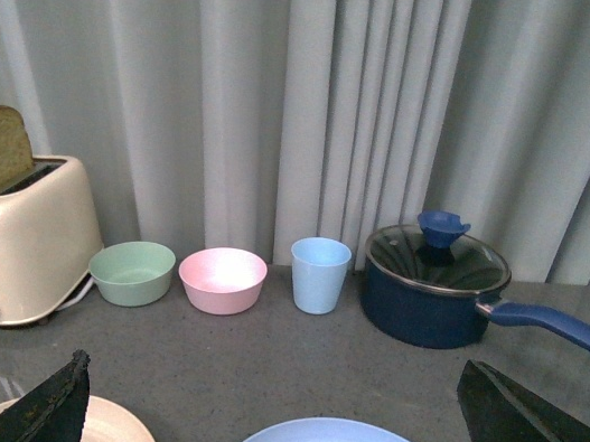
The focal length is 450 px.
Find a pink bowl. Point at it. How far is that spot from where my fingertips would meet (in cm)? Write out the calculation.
Where the fingertips would meet: at (269, 373), depth ≈ 10.0 cm
Pink bowl: at (223, 278), depth ≈ 63.4 cm
Ahead = object depth − fingertip depth = 63.4 − 10.0 = 53.4 cm
Right of the fingertips ≈ -2.3 cm
Down from the fingertips ≈ -1.5 cm
Total distance = √(ahead² + right² + down²) = √(53.4² + (-2.3)² + (-1.5)²) = 53.5 cm
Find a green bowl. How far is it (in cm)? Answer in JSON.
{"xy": [130, 272], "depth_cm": 65.1}
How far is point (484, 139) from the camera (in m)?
0.562
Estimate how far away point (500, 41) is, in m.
0.512
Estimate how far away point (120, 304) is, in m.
0.586
